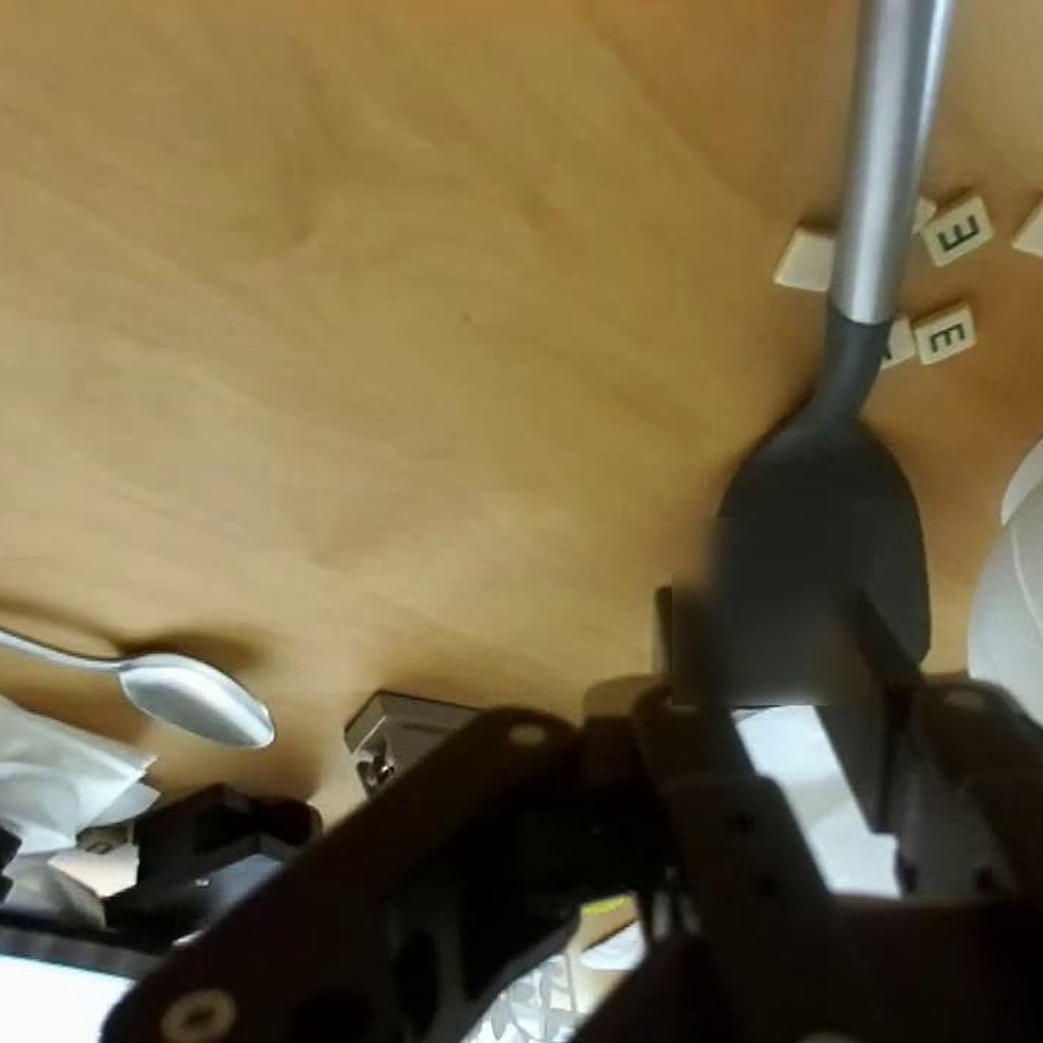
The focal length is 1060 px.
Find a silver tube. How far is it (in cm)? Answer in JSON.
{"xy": [891, 178], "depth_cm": 28.6}
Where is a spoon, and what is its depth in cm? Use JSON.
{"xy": [176, 685], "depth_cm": 41.6}
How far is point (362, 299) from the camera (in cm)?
30.6
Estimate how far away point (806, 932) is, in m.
0.082
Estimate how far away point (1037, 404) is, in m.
0.390
